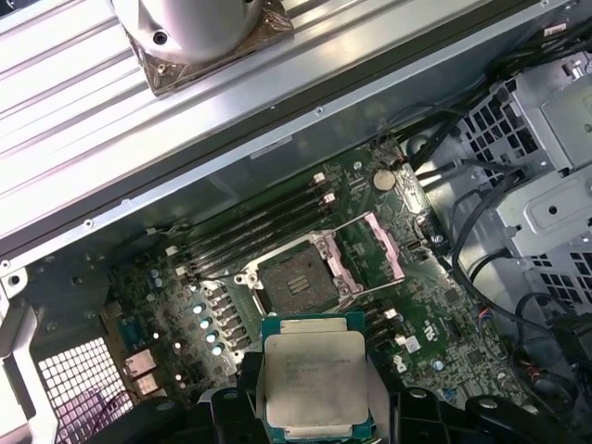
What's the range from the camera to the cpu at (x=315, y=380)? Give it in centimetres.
15.2 centimetres
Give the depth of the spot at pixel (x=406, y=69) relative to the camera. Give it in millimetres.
200 millimetres
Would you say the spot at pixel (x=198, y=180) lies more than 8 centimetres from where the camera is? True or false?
True
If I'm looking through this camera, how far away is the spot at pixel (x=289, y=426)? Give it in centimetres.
15.0 centimetres
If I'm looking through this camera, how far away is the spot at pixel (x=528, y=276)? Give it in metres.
0.353 metres
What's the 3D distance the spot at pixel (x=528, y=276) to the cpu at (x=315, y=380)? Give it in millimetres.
296 millimetres
